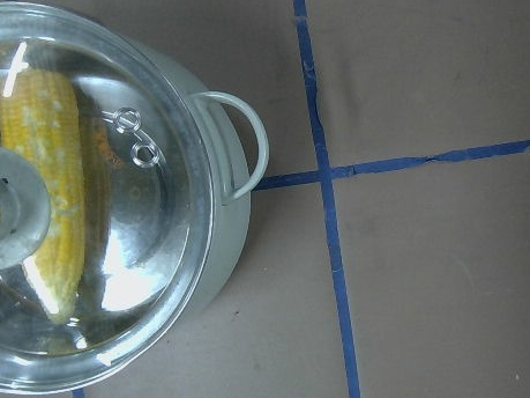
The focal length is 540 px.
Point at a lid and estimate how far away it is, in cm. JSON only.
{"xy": [94, 196], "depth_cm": 39.9}
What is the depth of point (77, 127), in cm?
38.9
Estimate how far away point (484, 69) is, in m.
0.453
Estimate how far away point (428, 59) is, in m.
0.453
